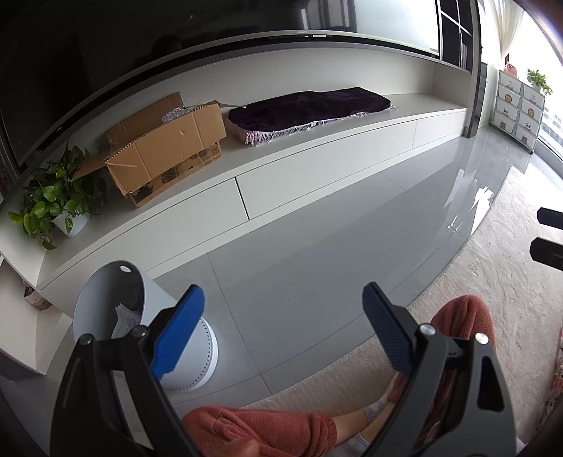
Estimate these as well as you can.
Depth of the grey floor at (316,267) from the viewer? 59.7 centimetres
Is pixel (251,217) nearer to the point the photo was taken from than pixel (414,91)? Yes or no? yes
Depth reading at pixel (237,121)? 65.9 centimetres
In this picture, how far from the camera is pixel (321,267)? 59.3 centimetres
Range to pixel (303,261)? 61.6 centimetres
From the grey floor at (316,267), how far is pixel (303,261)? 4.3 centimetres
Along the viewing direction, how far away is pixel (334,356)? 42.2 centimetres
